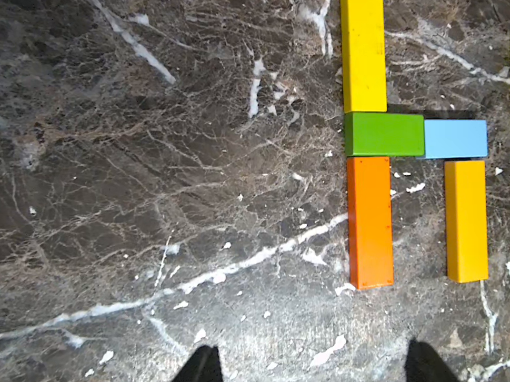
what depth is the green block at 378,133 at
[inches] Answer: 10.2 in
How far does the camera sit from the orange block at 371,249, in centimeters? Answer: 25.7 cm
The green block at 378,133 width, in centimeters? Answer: 3.0 cm
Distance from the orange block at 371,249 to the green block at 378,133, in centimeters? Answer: 7.9 cm
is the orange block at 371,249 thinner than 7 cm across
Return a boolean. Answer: true
